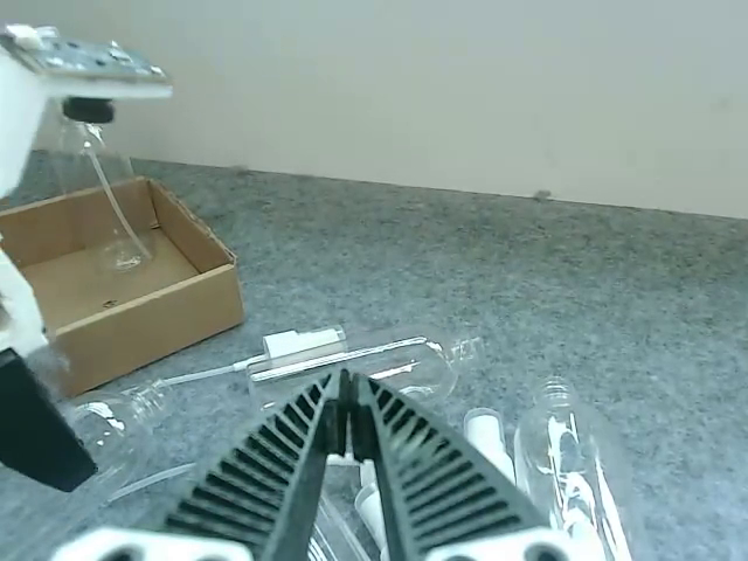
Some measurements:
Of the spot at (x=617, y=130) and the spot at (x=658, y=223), the spot at (x=617, y=130) is higher.
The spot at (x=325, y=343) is 1.5 centimetres above the tabletop.
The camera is 20.5 centimetres above the tabletop.
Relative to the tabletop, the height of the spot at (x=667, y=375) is 0.0 centimetres.
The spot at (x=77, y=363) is 2.2 centimetres above the tabletop.
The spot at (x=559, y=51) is 11.2 centimetres above the tabletop.
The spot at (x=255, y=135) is 3.1 centimetres above the tabletop.
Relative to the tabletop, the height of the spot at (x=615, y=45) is 11.8 centimetres.
